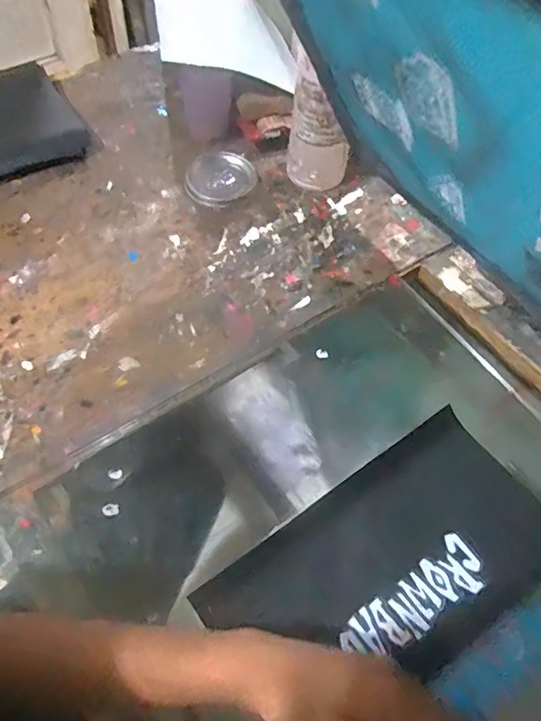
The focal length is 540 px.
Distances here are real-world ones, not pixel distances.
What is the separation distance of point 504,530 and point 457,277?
0.318m

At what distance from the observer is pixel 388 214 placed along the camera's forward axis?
73.6 cm

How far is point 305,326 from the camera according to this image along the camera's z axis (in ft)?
2.118

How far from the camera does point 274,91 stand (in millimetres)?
719

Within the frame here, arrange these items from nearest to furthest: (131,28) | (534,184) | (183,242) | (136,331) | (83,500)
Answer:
(534,184)
(83,500)
(136,331)
(183,242)
(131,28)

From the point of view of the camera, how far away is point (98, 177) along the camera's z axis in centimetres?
74.4

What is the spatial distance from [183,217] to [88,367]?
0.244 metres

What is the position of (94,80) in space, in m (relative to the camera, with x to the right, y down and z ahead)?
(-0.277, -0.442, 0.849)

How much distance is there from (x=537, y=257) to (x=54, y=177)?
2.015 feet

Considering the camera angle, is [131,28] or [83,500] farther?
[131,28]

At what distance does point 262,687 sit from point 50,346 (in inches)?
16.26

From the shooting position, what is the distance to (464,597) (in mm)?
488

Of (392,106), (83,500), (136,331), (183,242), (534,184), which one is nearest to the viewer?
(534,184)

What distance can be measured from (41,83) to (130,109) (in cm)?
17.5

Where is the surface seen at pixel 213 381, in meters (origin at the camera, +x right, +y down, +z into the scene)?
(-0.063, 0.023, 0.590)

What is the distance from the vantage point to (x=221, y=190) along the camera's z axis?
73.3cm

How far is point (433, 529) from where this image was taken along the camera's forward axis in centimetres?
51.5

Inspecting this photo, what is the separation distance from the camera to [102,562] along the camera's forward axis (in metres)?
0.496

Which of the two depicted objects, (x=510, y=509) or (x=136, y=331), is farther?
(x=136, y=331)

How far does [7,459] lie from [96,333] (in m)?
0.161

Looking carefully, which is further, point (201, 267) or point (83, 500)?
point (201, 267)

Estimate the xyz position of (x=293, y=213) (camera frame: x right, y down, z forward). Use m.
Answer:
(0.030, -0.196, 0.717)

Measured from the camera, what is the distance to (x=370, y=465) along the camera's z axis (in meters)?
0.532
